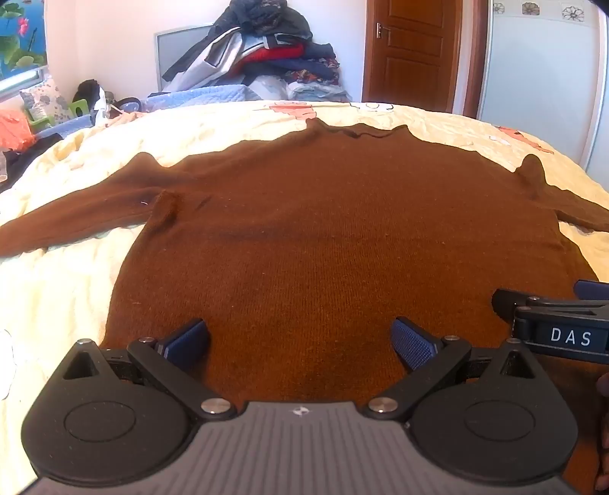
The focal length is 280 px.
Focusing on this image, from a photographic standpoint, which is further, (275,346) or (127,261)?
(127,261)

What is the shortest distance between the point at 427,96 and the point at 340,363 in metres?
2.833

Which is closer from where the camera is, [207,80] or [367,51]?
[207,80]

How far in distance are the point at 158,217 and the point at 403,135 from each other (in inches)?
14.15

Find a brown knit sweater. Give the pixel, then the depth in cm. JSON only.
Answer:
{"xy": [324, 228], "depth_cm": 20.5}

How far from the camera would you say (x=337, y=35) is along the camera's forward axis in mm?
1838

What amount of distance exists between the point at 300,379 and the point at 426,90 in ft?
9.324

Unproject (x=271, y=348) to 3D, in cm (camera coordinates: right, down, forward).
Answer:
(-1.3, 4.6, 13.5)

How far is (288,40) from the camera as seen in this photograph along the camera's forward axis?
4.873 feet

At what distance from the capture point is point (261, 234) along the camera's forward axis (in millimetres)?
199

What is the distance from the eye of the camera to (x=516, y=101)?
87.0cm

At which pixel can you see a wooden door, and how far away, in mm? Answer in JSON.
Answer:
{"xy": [411, 50], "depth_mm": 1900}

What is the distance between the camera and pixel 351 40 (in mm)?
1872

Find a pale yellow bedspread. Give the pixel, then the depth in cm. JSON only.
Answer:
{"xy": [57, 286], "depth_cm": 16.1}

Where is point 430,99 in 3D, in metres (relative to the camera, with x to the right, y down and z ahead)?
(1.241, -1.466, 2.206)

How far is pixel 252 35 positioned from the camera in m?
1.456

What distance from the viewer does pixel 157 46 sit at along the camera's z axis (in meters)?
1.768

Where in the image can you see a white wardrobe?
(540,76)

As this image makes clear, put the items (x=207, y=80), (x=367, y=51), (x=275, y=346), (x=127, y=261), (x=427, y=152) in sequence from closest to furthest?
(x=275, y=346)
(x=127, y=261)
(x=427, y=152)
(x=207, y=80)
(x=367, y=51)

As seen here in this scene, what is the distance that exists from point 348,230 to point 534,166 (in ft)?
1.008

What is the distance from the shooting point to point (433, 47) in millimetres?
1861
